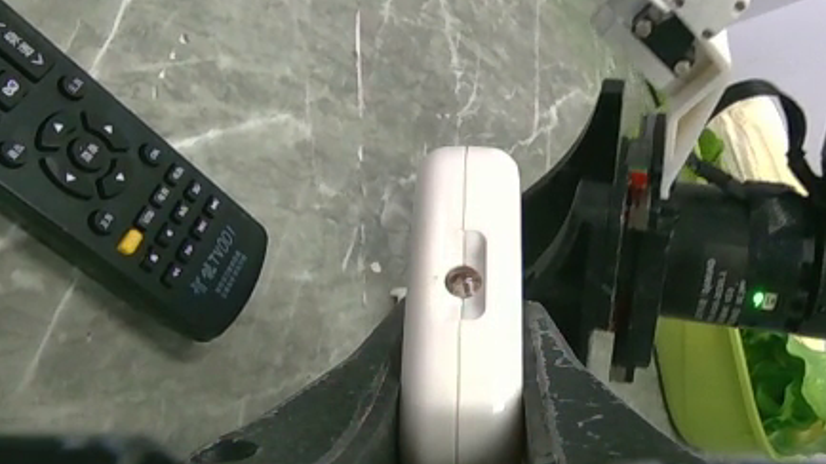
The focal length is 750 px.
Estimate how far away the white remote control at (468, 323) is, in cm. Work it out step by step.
Physical size ≈ 1.6 cm
Opposite edges: (404, 323), (520, 323)
Size in pixels = 520 - 404 = 116 px
Distance from the camera = focal length × physical size / size in pixels = 750 × 1.6 / 116 = 10.3 cm
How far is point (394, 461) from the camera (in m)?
0.072
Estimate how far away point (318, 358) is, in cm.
30.2
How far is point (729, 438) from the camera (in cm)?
61.0
